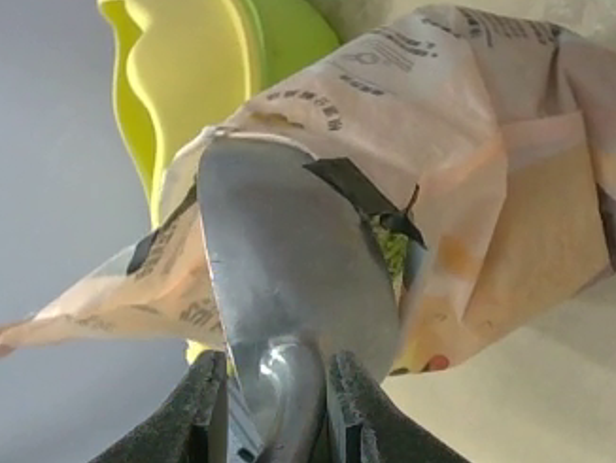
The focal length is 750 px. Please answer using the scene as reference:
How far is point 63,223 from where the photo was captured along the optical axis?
0.89m

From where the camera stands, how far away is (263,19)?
547 mm

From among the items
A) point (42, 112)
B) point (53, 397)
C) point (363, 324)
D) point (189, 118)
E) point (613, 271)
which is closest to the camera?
point (363, 324)

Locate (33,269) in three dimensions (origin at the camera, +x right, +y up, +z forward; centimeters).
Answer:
(-33.3, -4.6, 88.6)

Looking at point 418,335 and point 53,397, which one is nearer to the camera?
point 418,335

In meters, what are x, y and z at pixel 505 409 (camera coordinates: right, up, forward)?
(0.113, -0.102, 0.425)

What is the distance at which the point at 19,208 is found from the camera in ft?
2.85

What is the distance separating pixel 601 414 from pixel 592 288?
0.201ft

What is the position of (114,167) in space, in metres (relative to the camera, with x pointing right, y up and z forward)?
(-0.235, 0.077, 0.900)

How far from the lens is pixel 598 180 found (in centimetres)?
29.1

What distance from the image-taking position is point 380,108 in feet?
0.84

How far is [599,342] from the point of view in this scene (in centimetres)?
35.4

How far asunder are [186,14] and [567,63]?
0.34 meters

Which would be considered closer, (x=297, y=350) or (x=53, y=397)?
(x=297, y=350)

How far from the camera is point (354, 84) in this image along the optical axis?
0.27 meters

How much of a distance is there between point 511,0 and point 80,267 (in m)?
0.66

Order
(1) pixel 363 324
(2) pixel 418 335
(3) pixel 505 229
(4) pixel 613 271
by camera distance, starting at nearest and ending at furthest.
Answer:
1. (1) pixel 363 324
2. (3) pixel 505 229
3. (2) pixel 418 335
4. (4) pixel 613 271

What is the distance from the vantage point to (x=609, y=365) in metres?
0.35

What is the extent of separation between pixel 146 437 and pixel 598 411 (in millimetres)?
312

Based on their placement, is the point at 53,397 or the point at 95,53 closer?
the point at 95,53

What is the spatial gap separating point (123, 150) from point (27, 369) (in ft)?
0.98

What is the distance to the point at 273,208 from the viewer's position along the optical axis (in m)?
0.17

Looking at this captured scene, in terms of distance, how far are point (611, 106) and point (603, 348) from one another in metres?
0.13
